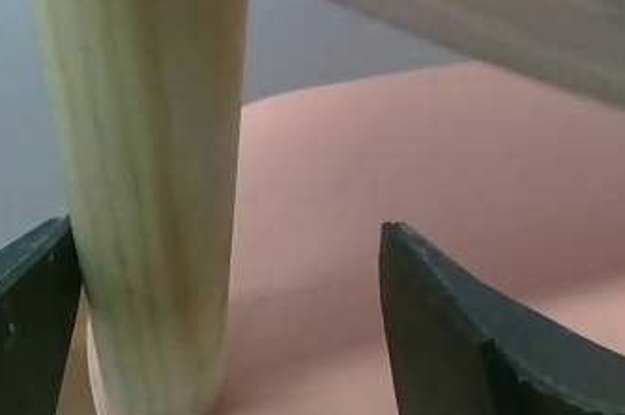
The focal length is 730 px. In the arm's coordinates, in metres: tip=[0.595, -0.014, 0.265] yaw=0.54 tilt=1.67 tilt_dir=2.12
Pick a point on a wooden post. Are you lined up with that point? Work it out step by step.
Wooden post: at (139, 6)
Going straight down, the gripper lands at: (226, 357)
Error right in the picture ≈ -0.011 m
Error up in the picture ≈ -0.019 m, after correcting for the viewing angle (in raw pixels, the point is above the landing spot)
Picture right, in the arm's axes = (cos(yaw), sin(yaw)) = (cos(0.54), sin(0.54)) = (0.858, 0.514)
Picture up, in the arm's axes = (-sin(yaw), cos(yaw)) = (-0.514, 0.858)
Move = error right × picture right + error up × picture up = -0.011 × (0.858, 0.514) + (-0.019) × (-0.514, 0.858) = (0.000, -0.022) m
New position = tip + move = (0.595, -0.014) + (0.000, -0.022) = (0.595, -0.036) m
Length of the move = √(0.000² + (-0.022)²) = 0.022 m
Lined up (within 0.02 m)? 0.022 ≥ 0.02, so no
